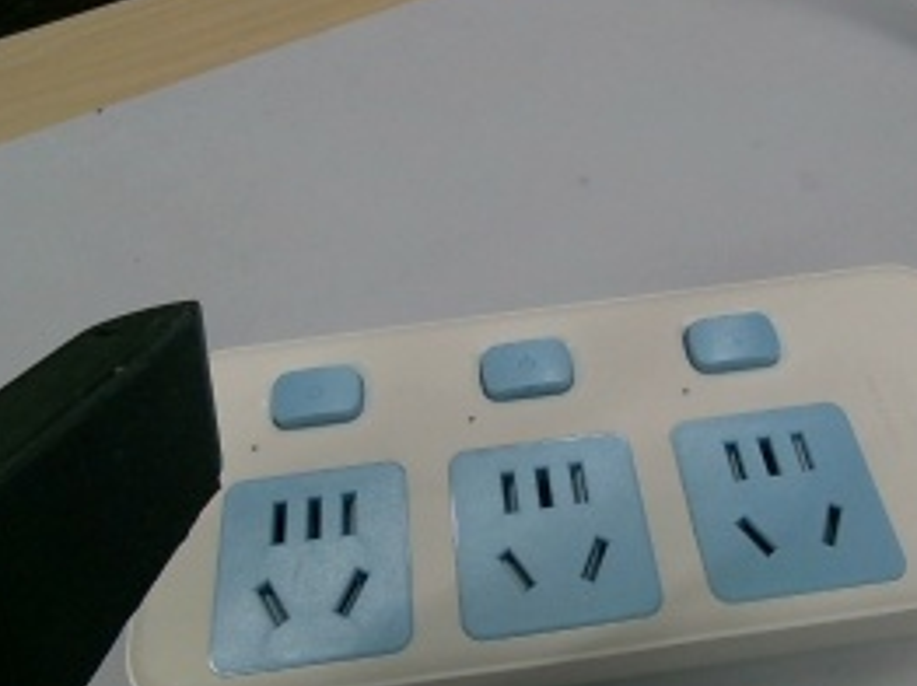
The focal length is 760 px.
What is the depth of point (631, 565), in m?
0.131
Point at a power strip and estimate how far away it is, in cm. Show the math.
Location: (617, 488)
Opposite edges: (552, 309), (599, 677)
Size in the image = √((599 - 552)² + (677 - 309)²) = 371 px
Physical size ≈ 7.1 cm
Depth = focal length × physical size / size in the image = 760 × 7.1 / 371 = 14.5 cm
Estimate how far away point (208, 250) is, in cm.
21.5
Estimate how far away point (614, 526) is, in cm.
13.5
